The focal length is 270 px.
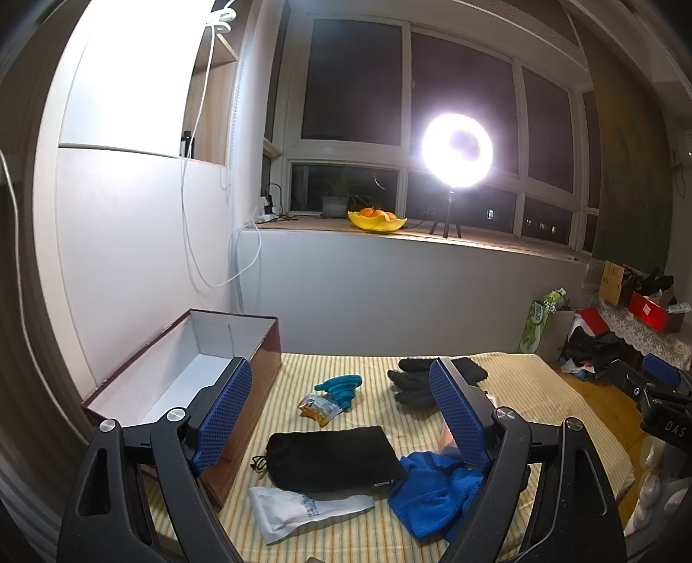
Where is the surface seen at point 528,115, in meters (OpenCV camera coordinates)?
(1.376, -1.265, 1.277)

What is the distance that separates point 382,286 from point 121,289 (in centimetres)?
72.5

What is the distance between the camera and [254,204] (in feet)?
3.16

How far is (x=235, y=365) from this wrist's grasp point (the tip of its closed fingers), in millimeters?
52

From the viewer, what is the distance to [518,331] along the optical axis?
94.0 centimetres

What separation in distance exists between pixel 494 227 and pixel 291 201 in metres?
1.36

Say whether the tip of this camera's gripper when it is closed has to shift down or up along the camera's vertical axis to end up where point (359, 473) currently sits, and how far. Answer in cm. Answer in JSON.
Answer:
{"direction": "down", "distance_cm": 17.5}

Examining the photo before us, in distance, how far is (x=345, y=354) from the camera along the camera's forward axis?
36.79 inches

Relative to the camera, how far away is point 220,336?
47.5 centimetres

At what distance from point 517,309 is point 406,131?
3.784 feet

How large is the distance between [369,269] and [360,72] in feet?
4.29

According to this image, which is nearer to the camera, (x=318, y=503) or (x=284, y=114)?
(x=318, y=503)

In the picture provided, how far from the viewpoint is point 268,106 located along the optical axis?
1.17 meters

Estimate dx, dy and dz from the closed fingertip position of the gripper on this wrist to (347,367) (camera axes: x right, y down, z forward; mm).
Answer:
(14, 116, 363)

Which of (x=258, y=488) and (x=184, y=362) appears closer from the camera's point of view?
(x=258, y=488)

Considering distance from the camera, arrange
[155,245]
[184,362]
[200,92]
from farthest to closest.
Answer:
1. [200,92]
2. [184,362]
3. [155,245]

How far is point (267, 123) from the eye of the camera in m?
1.20

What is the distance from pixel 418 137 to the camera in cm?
137.1

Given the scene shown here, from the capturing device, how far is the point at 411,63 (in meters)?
1.19

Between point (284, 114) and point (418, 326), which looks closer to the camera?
point (418, 326)

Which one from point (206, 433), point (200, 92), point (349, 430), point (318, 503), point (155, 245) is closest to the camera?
point (206, 433)

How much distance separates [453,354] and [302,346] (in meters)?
0.58

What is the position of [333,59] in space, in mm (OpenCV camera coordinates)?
(-43, -1405, 1194)

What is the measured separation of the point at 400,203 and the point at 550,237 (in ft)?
4.22

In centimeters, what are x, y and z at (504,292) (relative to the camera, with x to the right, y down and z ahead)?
(62.6, 1.7, 88.1)

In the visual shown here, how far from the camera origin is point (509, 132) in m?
1.35

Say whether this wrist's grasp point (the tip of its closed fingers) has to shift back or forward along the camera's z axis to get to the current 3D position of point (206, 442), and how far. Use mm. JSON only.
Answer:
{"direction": "back", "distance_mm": 60}
